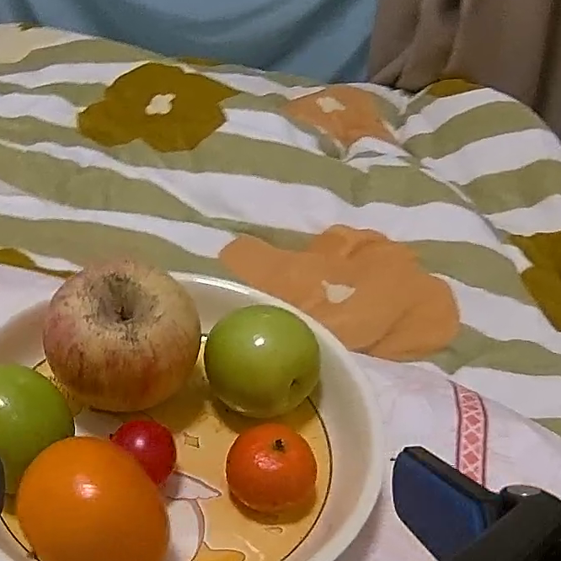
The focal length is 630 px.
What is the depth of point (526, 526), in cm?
7.8
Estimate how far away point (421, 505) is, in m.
0.119
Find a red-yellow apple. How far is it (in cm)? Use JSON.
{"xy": [123, 333], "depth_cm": 26.8}
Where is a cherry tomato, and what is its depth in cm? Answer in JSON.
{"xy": [145, 450], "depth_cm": 24.1}
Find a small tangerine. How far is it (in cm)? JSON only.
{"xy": [270, 467], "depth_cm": 25.2}
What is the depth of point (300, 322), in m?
0.293
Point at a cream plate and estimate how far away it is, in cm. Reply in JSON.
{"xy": [357, 411], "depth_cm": 28.4}
